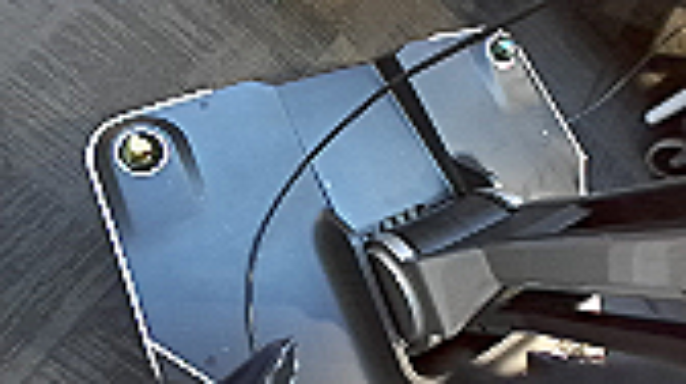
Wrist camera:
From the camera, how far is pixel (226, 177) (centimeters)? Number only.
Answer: 41.5
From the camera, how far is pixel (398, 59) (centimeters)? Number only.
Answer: 52.3
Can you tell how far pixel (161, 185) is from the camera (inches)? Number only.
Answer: 15.6
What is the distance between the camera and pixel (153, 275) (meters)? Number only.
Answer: 0.375
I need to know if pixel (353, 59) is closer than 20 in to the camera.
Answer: no
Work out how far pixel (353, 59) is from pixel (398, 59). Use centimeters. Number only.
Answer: 33.9
